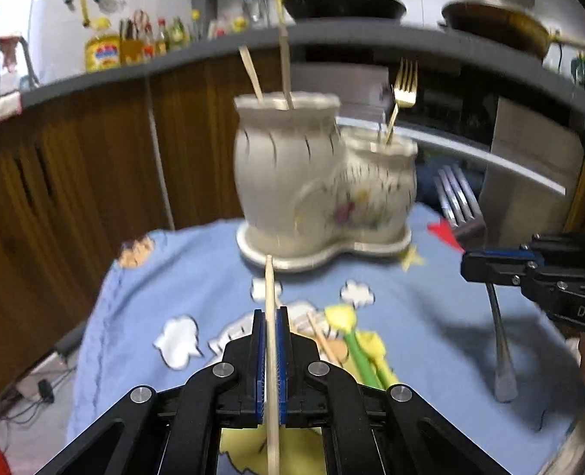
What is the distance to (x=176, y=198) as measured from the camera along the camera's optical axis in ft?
2.681

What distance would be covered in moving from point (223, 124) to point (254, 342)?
599 mm

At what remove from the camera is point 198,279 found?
231mm

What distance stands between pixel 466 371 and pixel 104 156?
2.807 ft

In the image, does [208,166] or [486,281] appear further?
[208,166]

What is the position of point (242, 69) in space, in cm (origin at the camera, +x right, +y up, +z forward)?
(-9.9, 36.5, 48.4)

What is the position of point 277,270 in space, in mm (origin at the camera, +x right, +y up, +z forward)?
(-14, -32, 251)

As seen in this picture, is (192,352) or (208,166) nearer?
(192,352)

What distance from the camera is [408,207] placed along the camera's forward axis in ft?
0.758

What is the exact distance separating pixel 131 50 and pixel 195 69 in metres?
0.635

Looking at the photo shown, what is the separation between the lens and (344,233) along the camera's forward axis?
0.812ft

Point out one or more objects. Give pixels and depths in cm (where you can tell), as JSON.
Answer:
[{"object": "cream double-pot ceramic utensil holder", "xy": [315, 174], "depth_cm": 18.8}, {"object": "pale wooden chopstick", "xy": [270, 295]}]

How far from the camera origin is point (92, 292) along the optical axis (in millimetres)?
642

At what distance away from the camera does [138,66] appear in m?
0.549

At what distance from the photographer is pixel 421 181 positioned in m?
0.491

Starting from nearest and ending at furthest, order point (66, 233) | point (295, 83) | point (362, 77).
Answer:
point (362, 77)
point (295, 83)
point (66, 233)

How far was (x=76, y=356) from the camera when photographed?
587 millimetres

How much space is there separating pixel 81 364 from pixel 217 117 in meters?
0.589
